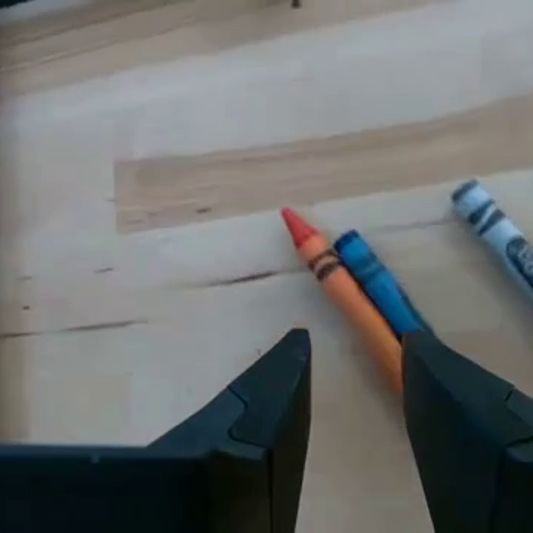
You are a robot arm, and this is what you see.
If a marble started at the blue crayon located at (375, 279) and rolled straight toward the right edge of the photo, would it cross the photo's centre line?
no

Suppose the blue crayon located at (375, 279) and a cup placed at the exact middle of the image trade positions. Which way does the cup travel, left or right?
right

